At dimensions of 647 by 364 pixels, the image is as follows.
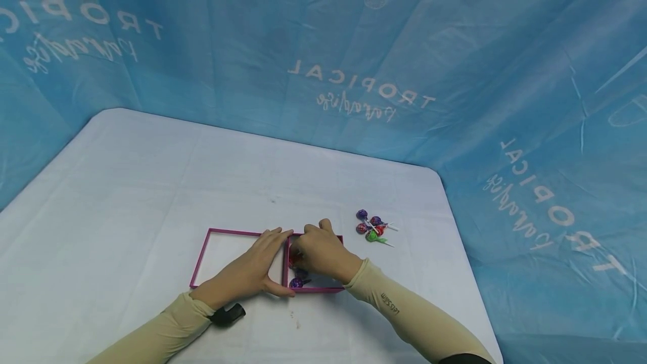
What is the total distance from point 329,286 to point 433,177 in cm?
54.7

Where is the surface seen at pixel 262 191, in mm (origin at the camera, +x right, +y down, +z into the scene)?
(-148, 29, 594)

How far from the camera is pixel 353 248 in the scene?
1.874 feet

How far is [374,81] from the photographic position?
0.580m

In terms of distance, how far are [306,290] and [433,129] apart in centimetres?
58.8

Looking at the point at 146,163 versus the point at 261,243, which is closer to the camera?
the point at 261,243

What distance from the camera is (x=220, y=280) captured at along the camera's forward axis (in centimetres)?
38.1

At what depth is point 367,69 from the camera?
555 millimetres

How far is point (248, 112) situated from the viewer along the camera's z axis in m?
0.652

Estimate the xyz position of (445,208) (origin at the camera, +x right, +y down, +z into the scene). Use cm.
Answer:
(36.9, 9.1, 71.6)

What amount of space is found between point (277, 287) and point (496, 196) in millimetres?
549

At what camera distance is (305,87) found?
1.928 ft

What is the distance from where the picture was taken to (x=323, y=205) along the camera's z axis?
615mm

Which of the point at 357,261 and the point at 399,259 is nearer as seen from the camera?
the point at 357,261

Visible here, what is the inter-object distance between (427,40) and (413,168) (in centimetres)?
43.0

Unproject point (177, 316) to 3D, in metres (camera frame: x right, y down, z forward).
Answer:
(-0.212, 0.219, 0.349)

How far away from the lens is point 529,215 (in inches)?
20.08

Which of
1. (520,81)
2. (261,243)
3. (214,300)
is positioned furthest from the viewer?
(520,81)

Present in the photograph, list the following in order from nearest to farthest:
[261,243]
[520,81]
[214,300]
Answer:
1. [214,300]
2. [261,243]
3. [520,81]

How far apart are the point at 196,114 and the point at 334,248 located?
0.555m

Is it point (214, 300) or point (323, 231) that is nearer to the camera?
point (214, 300)

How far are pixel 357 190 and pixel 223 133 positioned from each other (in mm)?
432

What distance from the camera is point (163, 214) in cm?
49.4
